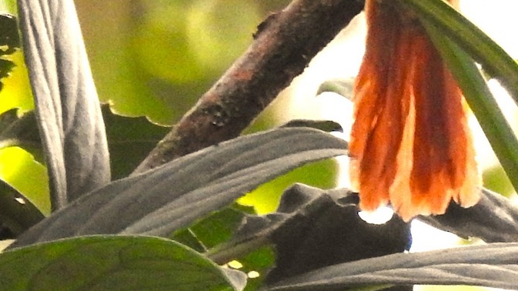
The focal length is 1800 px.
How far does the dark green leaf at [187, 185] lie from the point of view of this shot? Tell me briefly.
The estimated depth of the dark green leaf at [187, 185] from the camera is 490 mm.
